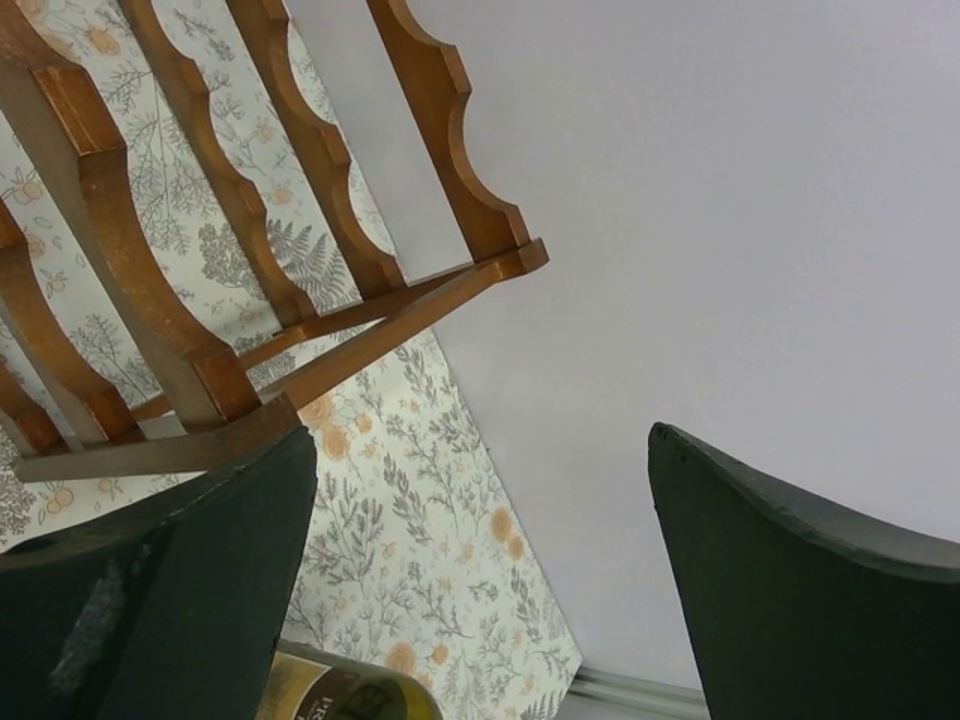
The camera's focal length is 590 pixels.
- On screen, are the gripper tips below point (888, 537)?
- no
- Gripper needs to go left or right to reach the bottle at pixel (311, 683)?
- left
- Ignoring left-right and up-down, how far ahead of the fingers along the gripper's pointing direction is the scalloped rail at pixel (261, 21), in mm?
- 333 millimeters
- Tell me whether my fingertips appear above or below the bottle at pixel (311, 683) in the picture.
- above
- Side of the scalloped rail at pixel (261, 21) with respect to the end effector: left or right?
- left
